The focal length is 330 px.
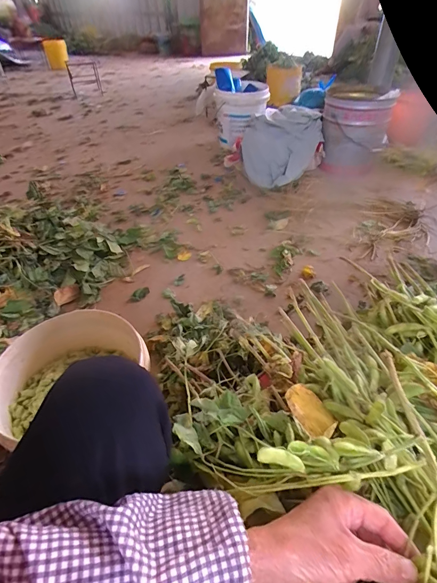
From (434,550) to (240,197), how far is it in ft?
4.29

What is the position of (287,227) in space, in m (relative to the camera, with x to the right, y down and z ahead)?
(0.255, -0.237, 1.221)

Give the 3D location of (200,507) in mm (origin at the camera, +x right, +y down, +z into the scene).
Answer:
(-14, 174, 266)

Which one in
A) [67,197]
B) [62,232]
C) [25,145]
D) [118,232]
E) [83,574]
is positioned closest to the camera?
[83,574]

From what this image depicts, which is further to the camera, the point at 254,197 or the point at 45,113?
the point at 45,113

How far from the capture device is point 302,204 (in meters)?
1.33

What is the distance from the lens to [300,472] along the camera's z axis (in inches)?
11.69

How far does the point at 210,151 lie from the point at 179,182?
439 millimetres

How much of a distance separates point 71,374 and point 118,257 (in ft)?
2.69

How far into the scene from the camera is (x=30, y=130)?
1.95 metres

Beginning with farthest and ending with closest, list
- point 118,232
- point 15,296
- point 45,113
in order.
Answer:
point 45,113 → point 118,232 → point 15,296

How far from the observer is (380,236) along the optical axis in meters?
1.13

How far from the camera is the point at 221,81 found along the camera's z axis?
172.1 cm

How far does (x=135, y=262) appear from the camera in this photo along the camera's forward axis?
3.531 ft

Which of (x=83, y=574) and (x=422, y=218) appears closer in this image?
(x=83, y=574)

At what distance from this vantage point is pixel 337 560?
0.23 metres

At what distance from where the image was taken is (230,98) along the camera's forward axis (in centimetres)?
165.6

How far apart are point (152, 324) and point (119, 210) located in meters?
0.64

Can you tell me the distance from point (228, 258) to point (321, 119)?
895 millimetres

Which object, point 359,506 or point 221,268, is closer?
point 359,506

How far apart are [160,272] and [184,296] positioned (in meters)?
0.13

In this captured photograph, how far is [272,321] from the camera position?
2.889 feet

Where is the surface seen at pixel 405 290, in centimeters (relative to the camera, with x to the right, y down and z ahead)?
(28.2, -0.1, 49.8)
